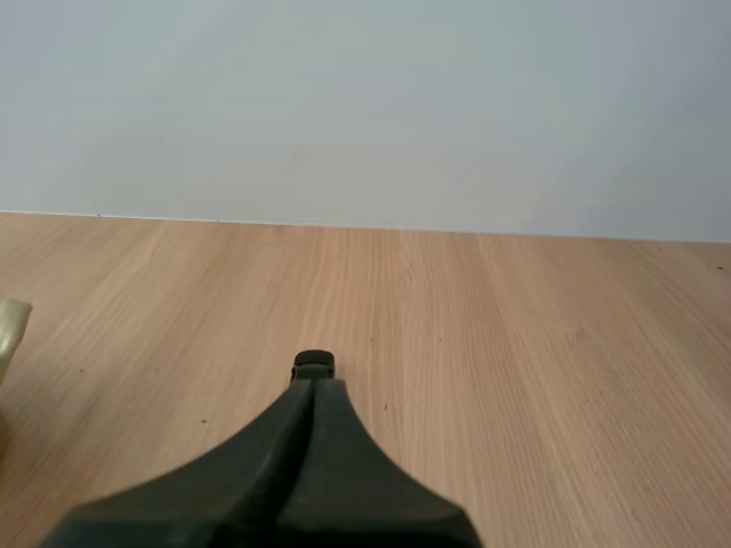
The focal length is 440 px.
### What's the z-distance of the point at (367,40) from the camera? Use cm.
38.8 centimeters

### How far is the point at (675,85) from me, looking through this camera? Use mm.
401 millimeters

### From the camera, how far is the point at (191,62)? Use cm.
40.2 centimeters

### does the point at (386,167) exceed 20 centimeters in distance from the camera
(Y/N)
Y

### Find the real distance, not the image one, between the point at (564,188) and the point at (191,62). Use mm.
386 millimeters

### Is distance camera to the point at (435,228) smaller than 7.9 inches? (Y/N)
N

